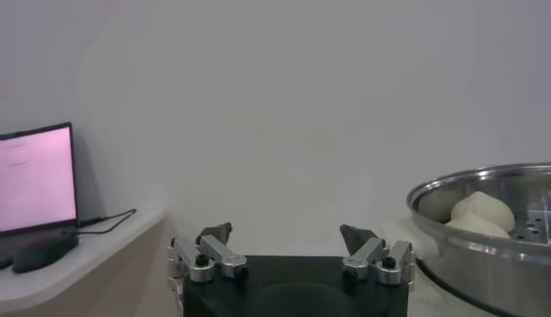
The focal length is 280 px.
Q: Quick sanity check: the spot at pixel <55, 292> more than 0.3 meters out from the camera? (Y/N)
A: Y.
Q: For my depth test, please say which of the spot at pixel <436, 233> and the spot at pixel <103, 44> is the farther object.
A: The spot at pixel <103, 44>.
Q: Range to the spot at pixel <71, 274>?
A: 0.40 meters.
Q: What's the depth to the spot at pixel <506, 264>?
A: 0.24 meters.
Q: what depth is the spot at pixel <145, 294> at
A: 0.73 meters.
Q: If you stretched a string from the spot at pixel <145, 294> straight to the spot at pixel <412, 172>, how long would it be?
A: 0.73 meters.
Q: Report the depth value at the spot at pixel <412, 172>.
A: 0.64 meters.
